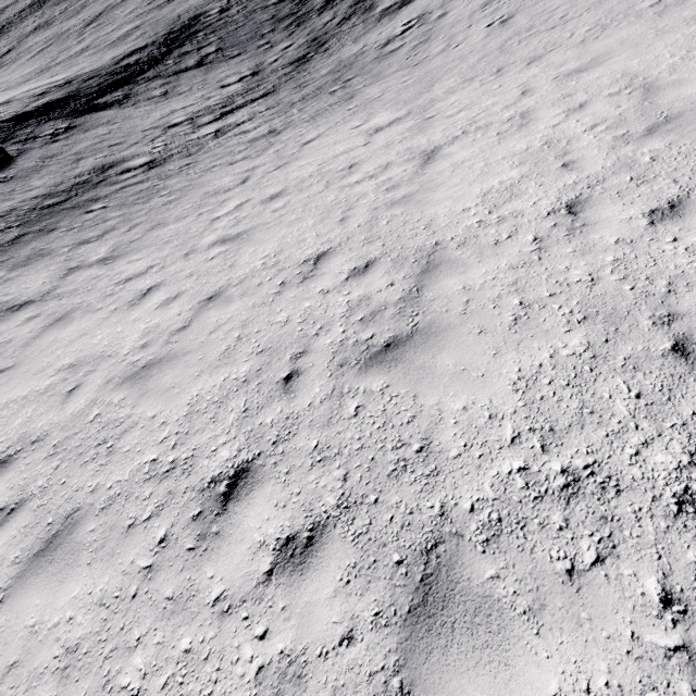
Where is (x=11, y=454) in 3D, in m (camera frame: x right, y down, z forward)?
(-5.01, 1.58, 5.18)

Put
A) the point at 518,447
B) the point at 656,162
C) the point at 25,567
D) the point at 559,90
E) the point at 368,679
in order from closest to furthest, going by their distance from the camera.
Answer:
the point at 368,679
the point at 518,447
the point at 25,567
the point at 656,162
the point at 559,90

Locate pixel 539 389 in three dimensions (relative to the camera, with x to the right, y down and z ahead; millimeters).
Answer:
(1888, 412, 3424)

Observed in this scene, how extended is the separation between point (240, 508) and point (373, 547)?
1422 millimetres

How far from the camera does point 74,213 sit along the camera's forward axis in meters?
13.2

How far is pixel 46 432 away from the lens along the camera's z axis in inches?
209

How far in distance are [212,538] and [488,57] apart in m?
15.1

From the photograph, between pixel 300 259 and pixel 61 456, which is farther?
pixel 300 259

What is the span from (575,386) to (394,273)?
306 centimetres

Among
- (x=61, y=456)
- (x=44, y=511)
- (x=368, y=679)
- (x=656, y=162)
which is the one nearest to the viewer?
(x=368, y=679)

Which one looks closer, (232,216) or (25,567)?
(25,567)

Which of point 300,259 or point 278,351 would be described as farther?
point 300,259

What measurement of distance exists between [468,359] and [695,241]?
294 centimetres

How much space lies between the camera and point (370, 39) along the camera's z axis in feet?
57.6

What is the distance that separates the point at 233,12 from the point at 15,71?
32.3m

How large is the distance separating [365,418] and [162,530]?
7.87ft

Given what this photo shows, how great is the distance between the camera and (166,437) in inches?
177

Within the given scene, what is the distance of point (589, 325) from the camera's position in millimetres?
3721

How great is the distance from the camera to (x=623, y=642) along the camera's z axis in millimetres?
2135

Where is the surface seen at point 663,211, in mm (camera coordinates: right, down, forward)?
(4050, -1750, 4461)

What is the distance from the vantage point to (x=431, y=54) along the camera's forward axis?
13.8 m

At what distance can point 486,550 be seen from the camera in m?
2.69

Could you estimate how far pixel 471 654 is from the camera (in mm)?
2326
